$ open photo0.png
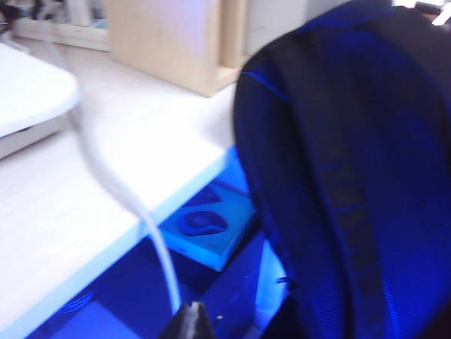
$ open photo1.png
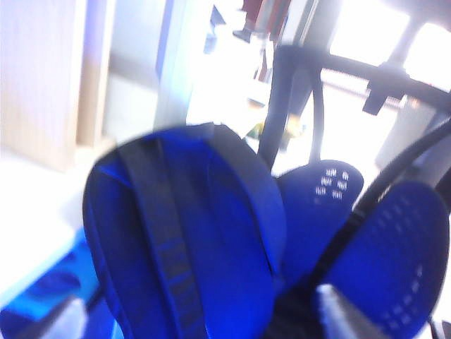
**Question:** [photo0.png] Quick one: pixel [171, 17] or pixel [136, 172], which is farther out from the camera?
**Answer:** Pixel [171, 17].

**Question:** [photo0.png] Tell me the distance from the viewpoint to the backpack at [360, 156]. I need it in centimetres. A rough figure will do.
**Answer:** 40 cm.

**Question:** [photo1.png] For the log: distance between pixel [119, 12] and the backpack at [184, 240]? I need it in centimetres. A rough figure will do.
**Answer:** 36 cm.

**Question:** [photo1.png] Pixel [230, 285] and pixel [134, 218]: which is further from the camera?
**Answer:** Pixel [230, 285].

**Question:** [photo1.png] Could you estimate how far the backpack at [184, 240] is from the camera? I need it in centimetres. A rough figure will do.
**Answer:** 45 cm.

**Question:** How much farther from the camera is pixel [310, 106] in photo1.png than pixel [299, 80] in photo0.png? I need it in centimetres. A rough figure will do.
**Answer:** 40 cm.

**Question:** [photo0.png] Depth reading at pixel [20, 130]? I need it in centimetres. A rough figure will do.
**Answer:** 34 cm.

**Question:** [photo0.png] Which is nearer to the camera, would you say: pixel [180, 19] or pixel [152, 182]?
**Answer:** Pixel [152, 182].

